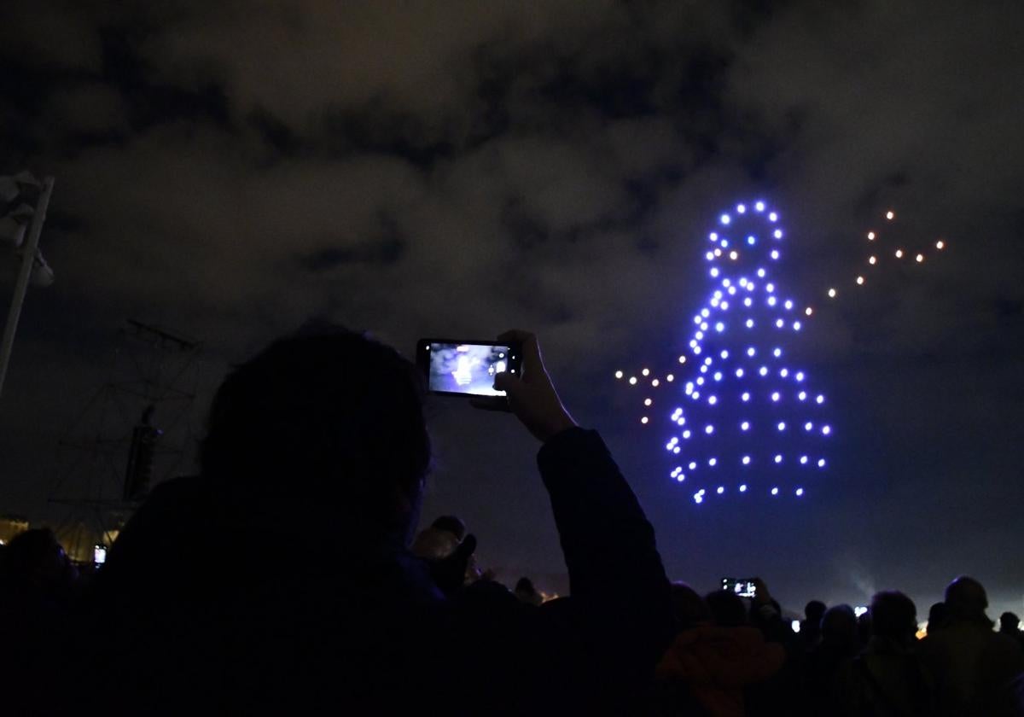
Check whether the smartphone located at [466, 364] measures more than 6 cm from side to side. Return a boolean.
true
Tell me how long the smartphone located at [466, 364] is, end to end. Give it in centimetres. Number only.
14
